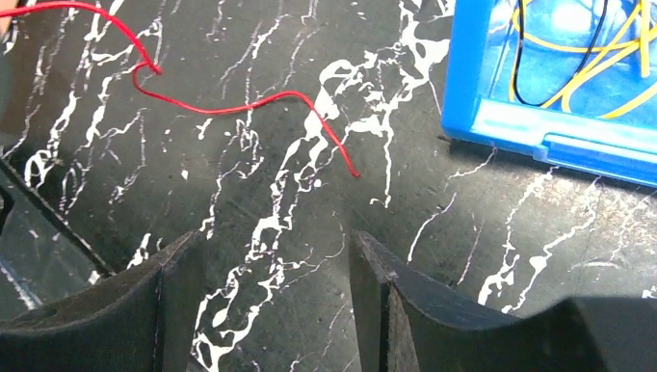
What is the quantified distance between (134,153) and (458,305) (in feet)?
0.922

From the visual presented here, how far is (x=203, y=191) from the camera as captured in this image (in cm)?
27.8

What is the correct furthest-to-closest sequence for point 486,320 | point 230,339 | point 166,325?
point 230,339 → point 166,325 → point 486,320

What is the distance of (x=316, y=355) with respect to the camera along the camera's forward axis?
24.7 centimetres

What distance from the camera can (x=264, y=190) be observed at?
26.3 centimetres

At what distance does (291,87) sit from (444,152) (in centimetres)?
10.1

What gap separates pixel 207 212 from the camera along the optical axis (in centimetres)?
27.6

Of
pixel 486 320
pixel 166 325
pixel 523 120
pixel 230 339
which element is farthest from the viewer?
pixel 230 339

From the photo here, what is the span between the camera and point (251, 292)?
263 millimetres

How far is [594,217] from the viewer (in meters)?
0.206

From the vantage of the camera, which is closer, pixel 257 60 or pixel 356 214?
pixel 356 214

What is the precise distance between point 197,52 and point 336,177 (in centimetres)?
13.6

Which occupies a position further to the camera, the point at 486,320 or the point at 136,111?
the point at 136,111

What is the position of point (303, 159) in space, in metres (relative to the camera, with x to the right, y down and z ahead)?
(-0.015, -0.016, 0.255)

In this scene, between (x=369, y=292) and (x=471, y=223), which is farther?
(x=471, y=223)

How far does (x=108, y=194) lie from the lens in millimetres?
306

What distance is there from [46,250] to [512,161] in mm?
354

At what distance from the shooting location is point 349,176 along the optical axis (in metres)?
0.246

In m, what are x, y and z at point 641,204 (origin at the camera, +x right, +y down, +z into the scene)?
(0.143, 0.009, 0.200)

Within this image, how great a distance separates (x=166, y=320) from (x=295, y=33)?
0.210 m

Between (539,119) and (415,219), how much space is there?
87 millimetres

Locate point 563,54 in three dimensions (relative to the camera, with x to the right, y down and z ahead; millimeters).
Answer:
(112, -63, 209)

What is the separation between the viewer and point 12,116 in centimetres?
34.9
